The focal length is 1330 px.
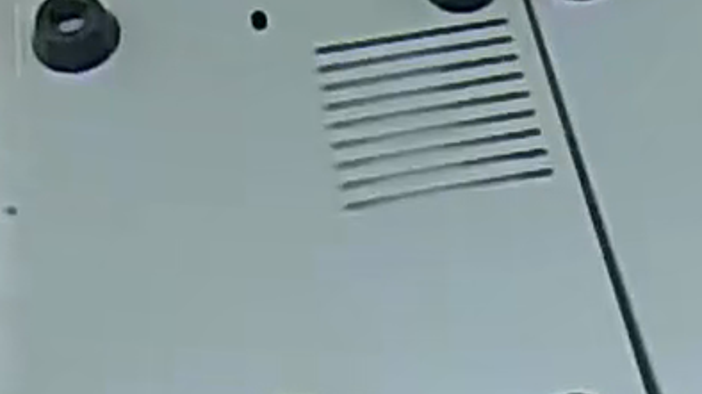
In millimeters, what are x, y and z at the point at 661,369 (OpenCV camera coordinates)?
(83, 46, 354)

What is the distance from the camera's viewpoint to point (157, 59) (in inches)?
16.05

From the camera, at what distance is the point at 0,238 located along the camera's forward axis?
1.299ft

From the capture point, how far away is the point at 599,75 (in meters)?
0.398

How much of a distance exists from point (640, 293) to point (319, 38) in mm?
125

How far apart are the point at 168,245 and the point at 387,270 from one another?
62 mm

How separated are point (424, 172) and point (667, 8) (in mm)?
97

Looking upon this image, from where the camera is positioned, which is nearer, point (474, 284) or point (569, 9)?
point (474, 284)

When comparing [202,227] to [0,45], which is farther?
[0,45]

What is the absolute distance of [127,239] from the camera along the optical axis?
1.264 feet

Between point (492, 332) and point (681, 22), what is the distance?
122 mm

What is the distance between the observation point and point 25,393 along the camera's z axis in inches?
14.67

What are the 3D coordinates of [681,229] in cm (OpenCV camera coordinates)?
(9.4, 0.9, 37.4)

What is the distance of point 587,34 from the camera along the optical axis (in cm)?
40.5

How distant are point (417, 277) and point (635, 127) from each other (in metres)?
0.081

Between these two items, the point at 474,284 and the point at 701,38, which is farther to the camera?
the point at 701,38

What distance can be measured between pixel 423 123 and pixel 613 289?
0.075m

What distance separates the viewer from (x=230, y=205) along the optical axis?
0.385m

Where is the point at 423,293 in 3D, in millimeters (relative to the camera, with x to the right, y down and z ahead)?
(20, 26, 366)

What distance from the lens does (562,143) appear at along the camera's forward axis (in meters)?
0.386

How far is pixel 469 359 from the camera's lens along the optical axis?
35.7cm
